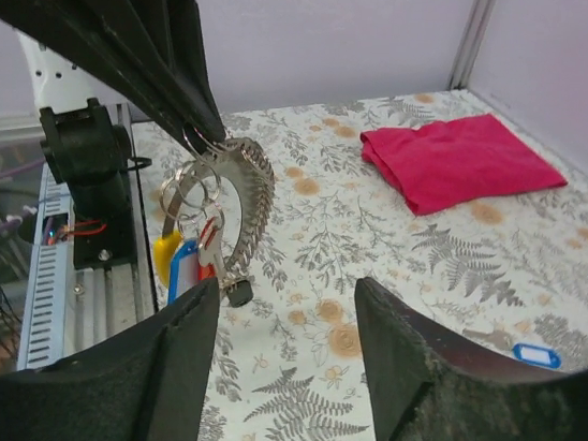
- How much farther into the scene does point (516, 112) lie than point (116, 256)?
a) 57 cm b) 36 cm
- b) 36 cm
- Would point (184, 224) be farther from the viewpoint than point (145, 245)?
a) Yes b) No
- b) No
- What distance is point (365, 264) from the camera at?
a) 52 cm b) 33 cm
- a) 52 cm
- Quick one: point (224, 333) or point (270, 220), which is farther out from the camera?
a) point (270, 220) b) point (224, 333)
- a) point (270, 220)
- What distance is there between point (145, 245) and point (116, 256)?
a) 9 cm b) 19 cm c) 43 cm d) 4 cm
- d) 4 cm
